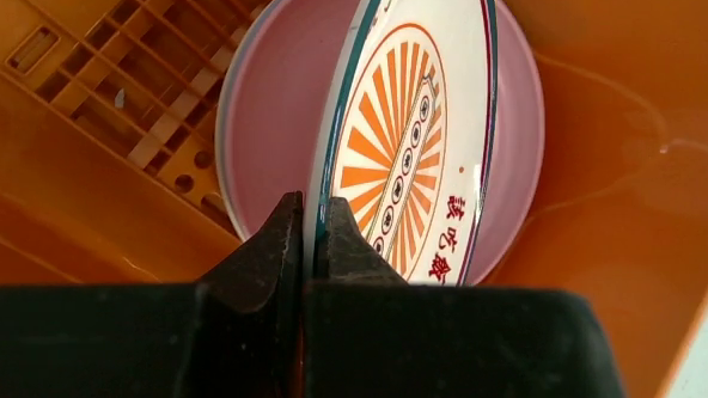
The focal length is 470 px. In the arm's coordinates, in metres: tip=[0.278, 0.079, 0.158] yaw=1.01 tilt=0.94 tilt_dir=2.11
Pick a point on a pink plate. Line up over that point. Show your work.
Pink plate: pixel (281, 71)
Where the gripper would land: (253, 185)
Error right in the picture ≈ 0.012 m
Error up in the picture ≈ 0.048 m
Picture right, in the arm's axes = (cos(yaw), sin(yaw)) = (cos(1.01), sin(1.01)) = (0.532, 0.847)
Picture up, in the arm's axes = (-sin(yaw), cos(yaw)) = (-0.847, 0.532)
Move = error right * picture right + error up * picture up = 0.012 * (0.532, 0.847) + 0.048 * (-0.847, 0.532) = (-0.034, 0.036) m
Target = tip + move = (0.278, 0.079) + (-0.034, 0.036) = (0.244, 0.115) m
Length of the move = sqrt((-0.034)^2 + 0.036^2) = 0.050 m
Lined up already (within 0.02 m)? 0.050 >= 0.02, so no
